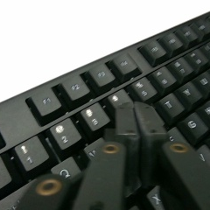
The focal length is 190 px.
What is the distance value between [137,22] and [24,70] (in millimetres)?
114

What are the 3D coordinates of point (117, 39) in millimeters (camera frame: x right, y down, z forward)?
(12, -58, 169)

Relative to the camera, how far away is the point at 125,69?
12.7 cm

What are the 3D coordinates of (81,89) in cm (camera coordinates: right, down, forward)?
(-1.4, -0.9, 11.6)

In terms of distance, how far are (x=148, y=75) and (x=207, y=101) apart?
47mm

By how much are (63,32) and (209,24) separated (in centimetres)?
13.1

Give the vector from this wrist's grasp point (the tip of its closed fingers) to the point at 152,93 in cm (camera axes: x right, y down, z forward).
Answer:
(1.4, -1.5, 1.0)

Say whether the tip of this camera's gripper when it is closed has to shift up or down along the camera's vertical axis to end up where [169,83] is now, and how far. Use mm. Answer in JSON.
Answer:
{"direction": "up", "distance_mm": 22}

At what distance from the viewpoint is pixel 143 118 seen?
83mm

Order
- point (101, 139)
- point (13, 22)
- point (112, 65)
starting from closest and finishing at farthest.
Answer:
point (101, 139)
point (112, 65)
point (13, 22)

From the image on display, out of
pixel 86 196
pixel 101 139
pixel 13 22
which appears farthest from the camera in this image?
pixel 13 22

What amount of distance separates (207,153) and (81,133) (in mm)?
77

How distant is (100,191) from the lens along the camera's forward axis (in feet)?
0.165

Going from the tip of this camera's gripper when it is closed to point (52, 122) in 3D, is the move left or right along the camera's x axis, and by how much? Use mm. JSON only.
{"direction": "left", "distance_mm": 46}

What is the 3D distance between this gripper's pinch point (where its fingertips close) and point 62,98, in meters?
0.044

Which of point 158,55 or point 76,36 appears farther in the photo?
point 76,36

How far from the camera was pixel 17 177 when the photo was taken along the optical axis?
3.77 inches

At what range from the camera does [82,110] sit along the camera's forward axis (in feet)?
0.364

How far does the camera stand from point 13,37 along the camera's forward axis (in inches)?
6.06

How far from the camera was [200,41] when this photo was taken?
0.156 metres

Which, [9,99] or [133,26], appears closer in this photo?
[9,99]

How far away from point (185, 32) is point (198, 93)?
56mm

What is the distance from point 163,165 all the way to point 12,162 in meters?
0.075

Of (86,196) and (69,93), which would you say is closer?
(86,196)

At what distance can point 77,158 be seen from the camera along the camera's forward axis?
103 mm

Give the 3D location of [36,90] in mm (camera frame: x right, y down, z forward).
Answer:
(-40, -9, 114)

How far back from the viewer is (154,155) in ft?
0.240
